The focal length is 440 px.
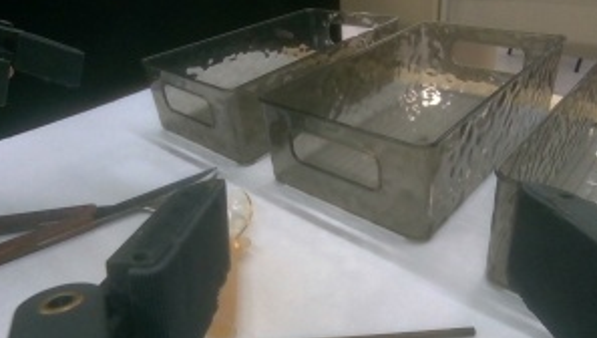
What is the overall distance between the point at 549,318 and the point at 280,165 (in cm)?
29.4

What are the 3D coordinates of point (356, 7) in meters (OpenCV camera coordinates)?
(0.259, -0.709, 1.913)

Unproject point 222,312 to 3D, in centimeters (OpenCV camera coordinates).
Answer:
(-4.5, 8.5, 26.0)

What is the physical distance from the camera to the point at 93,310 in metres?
0.067

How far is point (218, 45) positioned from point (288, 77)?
6.08 inches

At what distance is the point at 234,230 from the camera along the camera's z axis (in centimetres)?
33.2

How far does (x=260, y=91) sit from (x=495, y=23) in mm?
1377

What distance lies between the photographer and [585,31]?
127.7 cm

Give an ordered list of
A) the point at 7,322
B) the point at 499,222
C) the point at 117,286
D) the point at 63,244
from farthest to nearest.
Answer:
the point at 63,244
the point at 7,322
the point at 499,222
the point at 117,286

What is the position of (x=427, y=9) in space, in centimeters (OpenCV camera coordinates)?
(49.6, -61.3, 165.4)

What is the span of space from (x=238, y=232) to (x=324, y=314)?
10.3cm

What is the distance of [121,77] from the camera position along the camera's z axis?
75.6 cm

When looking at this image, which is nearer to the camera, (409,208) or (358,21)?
(409,208)

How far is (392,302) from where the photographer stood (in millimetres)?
254

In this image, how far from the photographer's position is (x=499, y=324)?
231 millimetres

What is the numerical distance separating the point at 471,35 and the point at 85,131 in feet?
1.459

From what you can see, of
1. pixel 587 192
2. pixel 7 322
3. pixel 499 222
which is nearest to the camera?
pixel 499 222

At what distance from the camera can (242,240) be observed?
317 millimetres

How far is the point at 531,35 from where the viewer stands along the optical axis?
1.351ft

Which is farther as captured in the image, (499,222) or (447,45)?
(447,45)

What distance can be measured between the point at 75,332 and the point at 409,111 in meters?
0.437

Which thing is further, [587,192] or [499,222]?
[587,192]

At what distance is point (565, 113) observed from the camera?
0.294 metres
